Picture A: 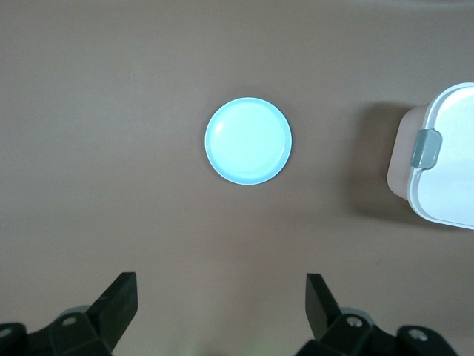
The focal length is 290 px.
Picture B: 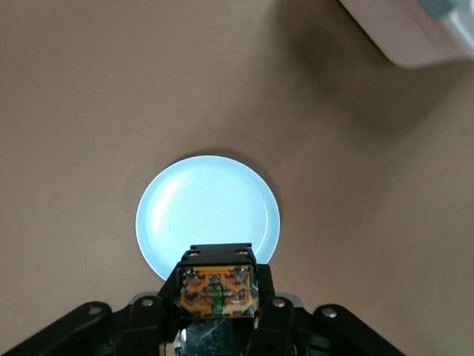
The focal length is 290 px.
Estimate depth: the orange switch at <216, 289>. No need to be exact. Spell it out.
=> thirteen centimetres
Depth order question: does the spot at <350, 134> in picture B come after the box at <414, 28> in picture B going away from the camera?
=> yes
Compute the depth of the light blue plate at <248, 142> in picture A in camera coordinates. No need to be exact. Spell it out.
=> sixty-three centimetres
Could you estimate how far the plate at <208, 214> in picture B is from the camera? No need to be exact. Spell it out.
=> thirty-eight centimetres
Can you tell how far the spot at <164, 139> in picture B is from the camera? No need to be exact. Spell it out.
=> thirty-seven centimetres
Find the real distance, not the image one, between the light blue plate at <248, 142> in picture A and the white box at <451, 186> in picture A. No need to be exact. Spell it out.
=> thirty-eight centimetres
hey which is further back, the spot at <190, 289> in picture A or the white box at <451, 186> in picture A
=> the spot at <190, 289> in picture A
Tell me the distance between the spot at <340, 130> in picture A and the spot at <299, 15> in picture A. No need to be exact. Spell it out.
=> twenty-six centimetres
